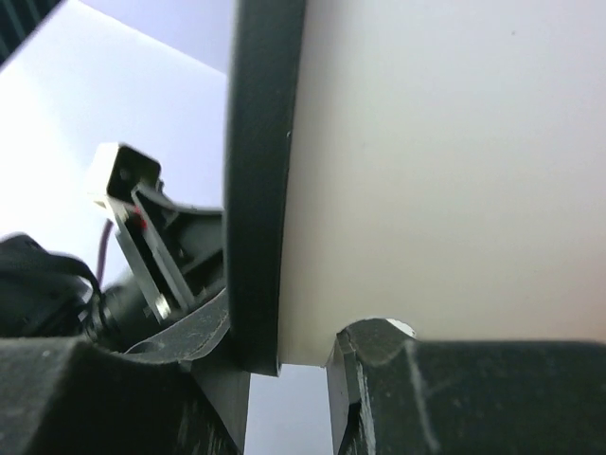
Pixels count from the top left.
Q: Figure out the depth difference between the surface at (348, 427) and the closer surface at (98, 356)
Report lengths in meters.
A: 0.025 m
Q: Estimate the distance from the camera to the surface at (414, 172). Report lengths in meters.
A: 0.083 m
Q: distance from the surface at (414, 172) to the surface at (98, 356) (meters)?
A: 0.069 m
Q: Is the surface at (167, 25) or is the surface at (286, 349) the farther one from the camera?
A: the surface at (167, 25)
